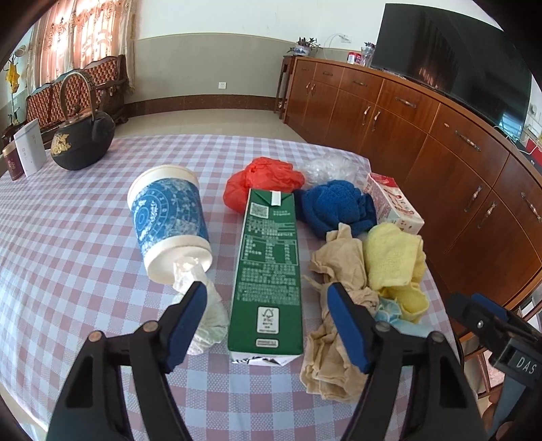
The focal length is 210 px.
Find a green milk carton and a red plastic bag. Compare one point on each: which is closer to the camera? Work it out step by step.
Green milk carton: pixel (267, 271), depth ≈ 11.9 cm
Red plastic bag: pixel (261, 181), depth ≈ 19.9 cm
Comparison: 11.9 < 19.9
Closer: green milk carton
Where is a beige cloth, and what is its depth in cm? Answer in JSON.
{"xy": [331, 356], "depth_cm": 11.4}
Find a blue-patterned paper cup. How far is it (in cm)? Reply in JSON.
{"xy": [169, 220], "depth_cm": 13.4}
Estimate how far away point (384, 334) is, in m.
0.07
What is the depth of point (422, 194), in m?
0.74
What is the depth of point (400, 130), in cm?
77.8
